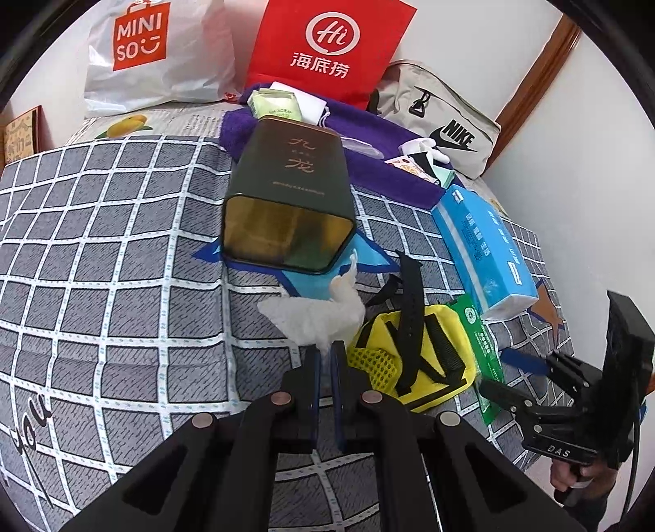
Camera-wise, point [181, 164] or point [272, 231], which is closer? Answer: point [272, 231]
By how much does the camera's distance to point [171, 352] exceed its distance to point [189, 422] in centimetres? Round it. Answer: 6cm
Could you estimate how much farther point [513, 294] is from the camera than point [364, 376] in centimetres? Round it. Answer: 9cm
